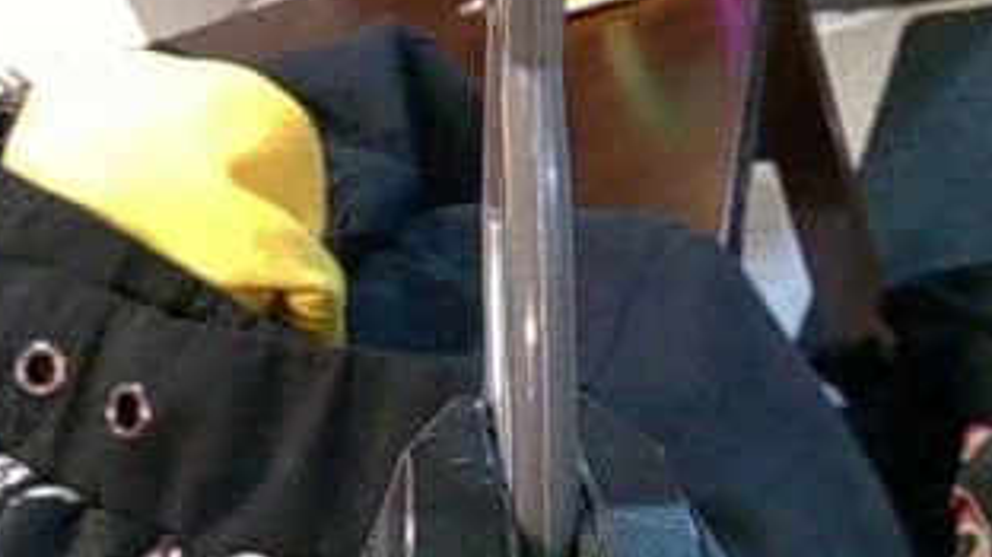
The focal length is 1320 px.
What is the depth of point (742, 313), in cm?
38.2
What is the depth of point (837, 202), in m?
0.84
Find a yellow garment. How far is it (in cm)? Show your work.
Pixel: (195, 154)
Opposite edges: (165, 252), (263, 81)
Size in the image = √((263 - 165)² + (252 - 81)²) = 197 px
True size ≈ 5.5 cm
Distance = focal length × true size / size in the image = 1320 × 5.5 / 197 = 36.9 cm
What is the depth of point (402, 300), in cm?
39.5
